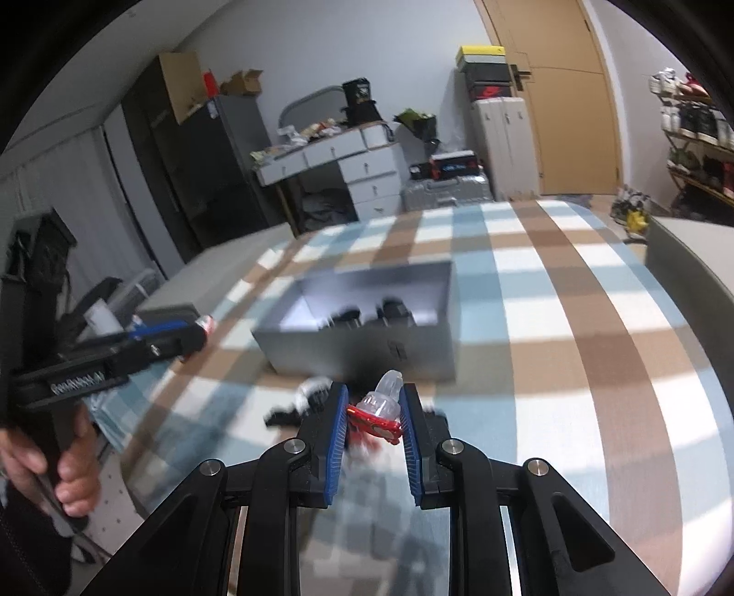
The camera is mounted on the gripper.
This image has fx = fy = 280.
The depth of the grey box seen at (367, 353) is 224 mm.
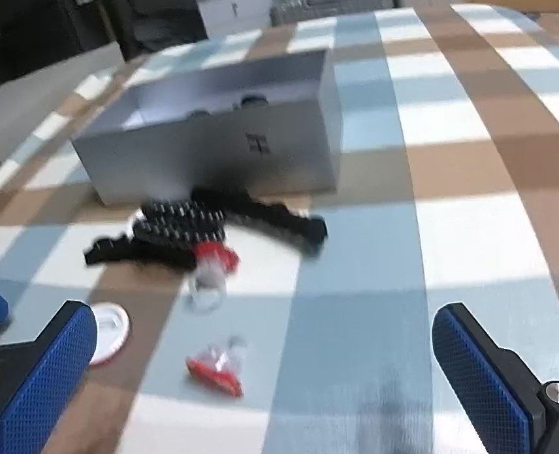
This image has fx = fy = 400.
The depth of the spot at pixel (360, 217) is 227 mm.
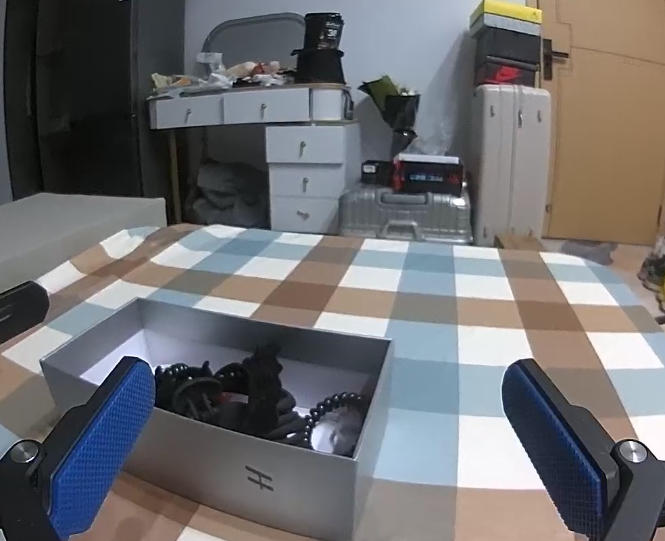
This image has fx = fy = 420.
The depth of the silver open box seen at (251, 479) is 165 mm.
